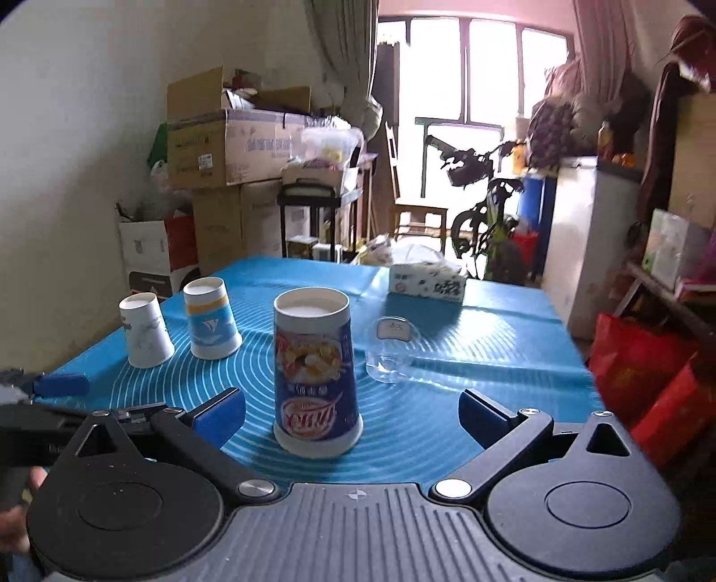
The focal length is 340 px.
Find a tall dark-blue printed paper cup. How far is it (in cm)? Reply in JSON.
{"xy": [315, 371], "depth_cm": 22.4}
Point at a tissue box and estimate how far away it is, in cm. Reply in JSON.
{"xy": [426, 281], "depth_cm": 53.1}
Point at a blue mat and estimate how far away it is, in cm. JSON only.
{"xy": [470, 358], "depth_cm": 38.3}
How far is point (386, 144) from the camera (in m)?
1.784
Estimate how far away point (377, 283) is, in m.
0.598
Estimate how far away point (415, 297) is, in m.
0.544
